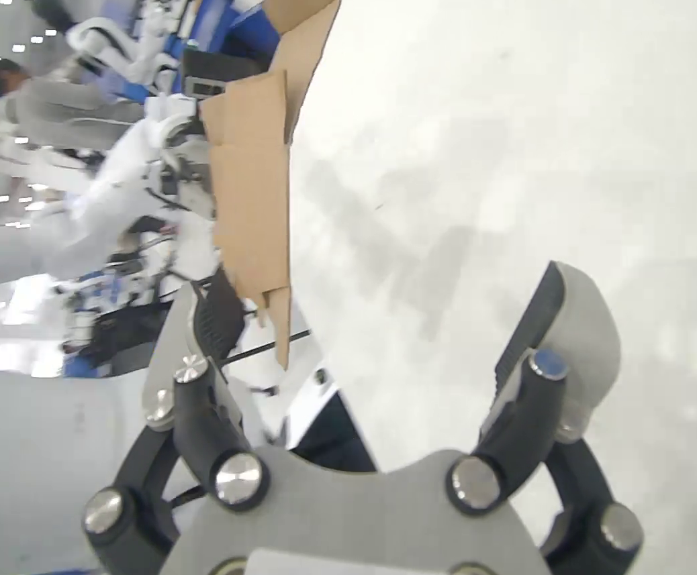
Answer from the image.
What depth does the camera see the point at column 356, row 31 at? Looks like 48.4 cm.
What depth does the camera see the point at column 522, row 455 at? Looks like 6.8 cm.
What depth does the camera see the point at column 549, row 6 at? Looks like 26.2 cm.
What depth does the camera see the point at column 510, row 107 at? Looks like 28.3 cm.
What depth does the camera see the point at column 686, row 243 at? Looks like 18.8 cm.
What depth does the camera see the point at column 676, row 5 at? Looks like 19.1 cm.
